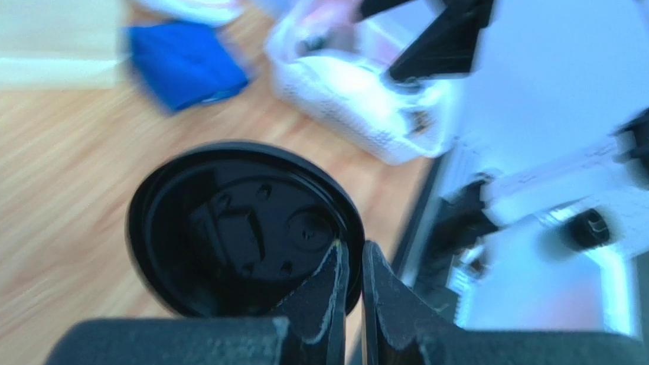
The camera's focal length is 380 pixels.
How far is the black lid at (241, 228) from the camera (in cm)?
13.6
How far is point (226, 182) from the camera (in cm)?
14.2
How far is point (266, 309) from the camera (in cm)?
17.1
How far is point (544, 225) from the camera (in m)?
0.91
